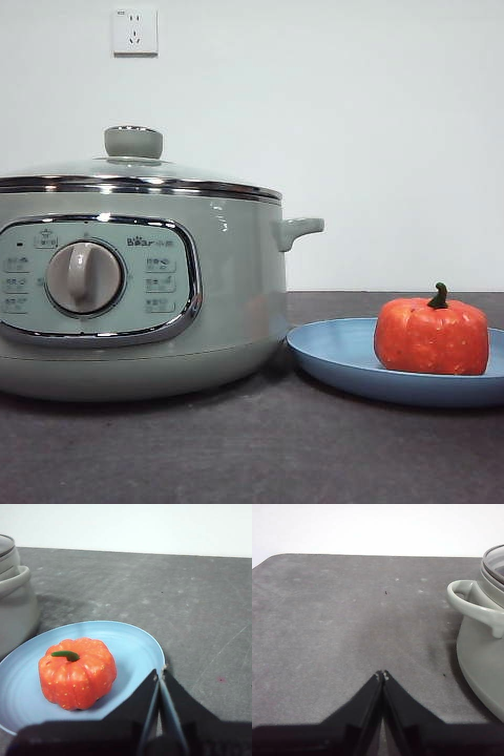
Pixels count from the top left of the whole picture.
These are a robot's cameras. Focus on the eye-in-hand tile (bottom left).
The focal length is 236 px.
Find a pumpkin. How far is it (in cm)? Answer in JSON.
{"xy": [78, 673], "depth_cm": 23.2}
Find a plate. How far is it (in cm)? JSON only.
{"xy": [129, 640], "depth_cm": 35.0}
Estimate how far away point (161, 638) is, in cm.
37.2
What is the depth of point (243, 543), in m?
0.694
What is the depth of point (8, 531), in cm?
84.7
